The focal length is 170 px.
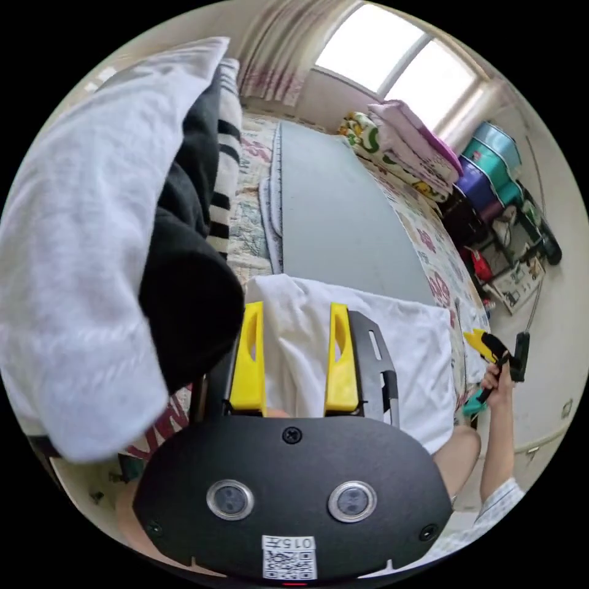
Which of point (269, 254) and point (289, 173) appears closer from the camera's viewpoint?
point (269, 254)

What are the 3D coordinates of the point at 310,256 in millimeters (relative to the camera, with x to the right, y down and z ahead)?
(43, -127, 487)

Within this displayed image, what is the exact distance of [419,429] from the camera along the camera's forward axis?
0.336 metres

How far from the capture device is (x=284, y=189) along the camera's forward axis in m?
0.592

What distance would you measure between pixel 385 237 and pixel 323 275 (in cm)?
48.2

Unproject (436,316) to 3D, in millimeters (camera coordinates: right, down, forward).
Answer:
(607, 66, 596)

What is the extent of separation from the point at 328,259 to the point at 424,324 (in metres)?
0.461

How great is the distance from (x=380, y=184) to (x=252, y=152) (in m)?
1.081

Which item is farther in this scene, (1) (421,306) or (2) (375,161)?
(2) (375,161)

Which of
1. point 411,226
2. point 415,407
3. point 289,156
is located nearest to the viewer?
point 415,407

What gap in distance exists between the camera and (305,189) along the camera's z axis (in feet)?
2.109

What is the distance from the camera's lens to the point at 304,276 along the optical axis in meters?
0.451

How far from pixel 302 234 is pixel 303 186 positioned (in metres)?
0.316

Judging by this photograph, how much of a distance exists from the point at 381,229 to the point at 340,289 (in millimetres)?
514

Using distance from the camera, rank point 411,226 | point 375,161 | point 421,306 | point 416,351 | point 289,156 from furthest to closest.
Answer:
point 375,161, point 411,226, point 289,156, point 421,306, point 416,351

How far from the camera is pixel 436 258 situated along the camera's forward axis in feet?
3.319

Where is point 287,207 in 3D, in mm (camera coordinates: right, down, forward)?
(-29, -326, 549)

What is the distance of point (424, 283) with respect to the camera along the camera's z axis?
0.716 metres

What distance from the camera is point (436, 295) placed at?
789mm

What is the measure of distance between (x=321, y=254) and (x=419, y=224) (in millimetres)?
1262

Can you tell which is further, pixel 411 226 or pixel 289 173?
pixel 411 226

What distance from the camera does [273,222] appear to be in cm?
51.3

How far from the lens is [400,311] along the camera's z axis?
543mm
